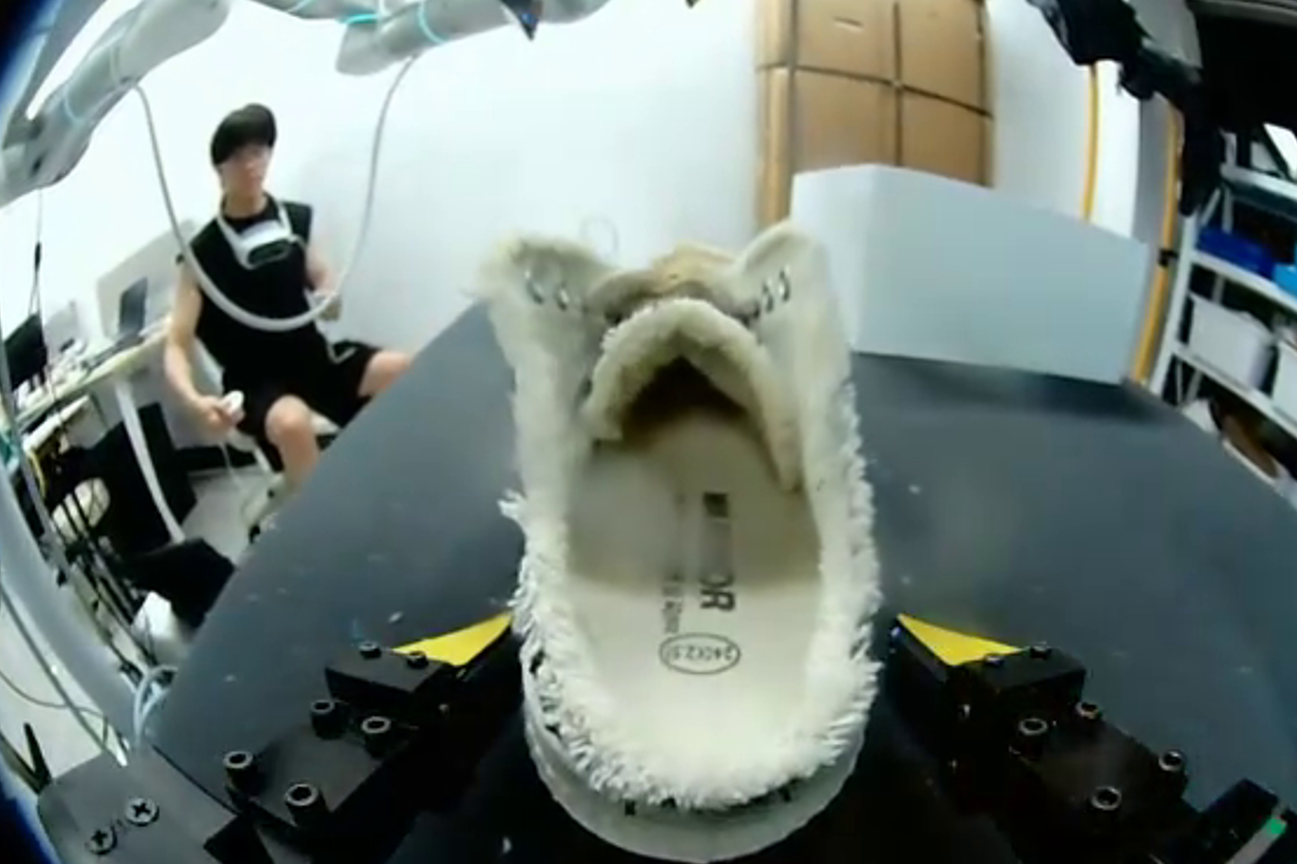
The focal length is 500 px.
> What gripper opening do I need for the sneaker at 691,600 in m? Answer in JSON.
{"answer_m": 0.067}
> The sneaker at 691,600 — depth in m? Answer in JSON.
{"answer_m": 0.111}
